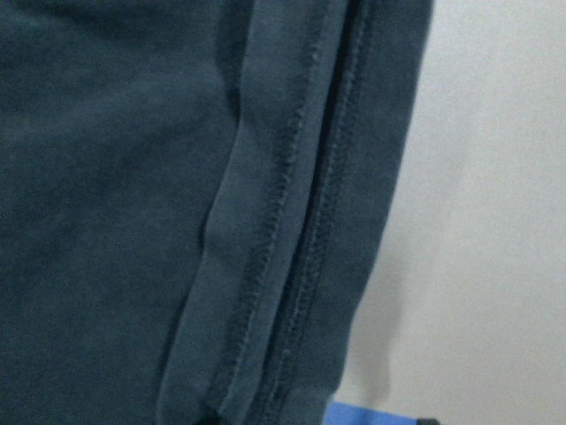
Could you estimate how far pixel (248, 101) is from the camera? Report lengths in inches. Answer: It's about 6.2 in away.
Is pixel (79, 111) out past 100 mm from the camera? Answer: Yep.
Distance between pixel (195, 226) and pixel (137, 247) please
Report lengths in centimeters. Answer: Roughly 2.3 cm.
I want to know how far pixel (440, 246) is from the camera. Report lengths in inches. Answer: Maybe 7.0 in.
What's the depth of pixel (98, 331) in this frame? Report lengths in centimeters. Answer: About 15.3 cm from the camera.
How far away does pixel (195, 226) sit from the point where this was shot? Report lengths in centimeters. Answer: I'd say 15.8 cm.
